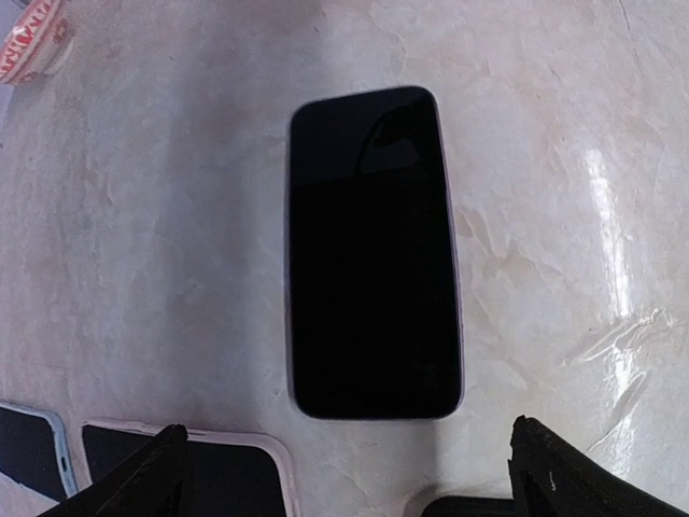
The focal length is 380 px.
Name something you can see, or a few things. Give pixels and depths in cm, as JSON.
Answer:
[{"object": "pink case", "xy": [239, 474], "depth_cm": 15.3}]

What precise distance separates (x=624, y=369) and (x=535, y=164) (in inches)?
3.87

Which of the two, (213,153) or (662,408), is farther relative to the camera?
(213,153)

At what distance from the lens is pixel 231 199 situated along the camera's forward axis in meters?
0.19

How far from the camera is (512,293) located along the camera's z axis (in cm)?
14.6

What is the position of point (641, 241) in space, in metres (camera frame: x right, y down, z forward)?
(0.130, -0.008, 0.132)

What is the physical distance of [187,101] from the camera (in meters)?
0.21

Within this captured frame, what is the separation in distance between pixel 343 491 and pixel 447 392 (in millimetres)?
69

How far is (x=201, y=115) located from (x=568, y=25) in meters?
0.22

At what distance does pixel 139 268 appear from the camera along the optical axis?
202mm

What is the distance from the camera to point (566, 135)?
5.80 inches

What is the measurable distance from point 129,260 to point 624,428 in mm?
274

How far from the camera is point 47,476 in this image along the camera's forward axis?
0.644 feet

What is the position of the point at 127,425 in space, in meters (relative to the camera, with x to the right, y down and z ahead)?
(-0.124, 0.094, 0.177)

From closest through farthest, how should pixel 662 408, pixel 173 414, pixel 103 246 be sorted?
pixel 662 408 < pixel 173 414 < pixel 103 246

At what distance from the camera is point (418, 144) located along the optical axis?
15.9 cm

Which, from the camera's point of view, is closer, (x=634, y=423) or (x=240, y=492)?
(x=634, y=423)

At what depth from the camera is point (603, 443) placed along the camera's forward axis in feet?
0.41
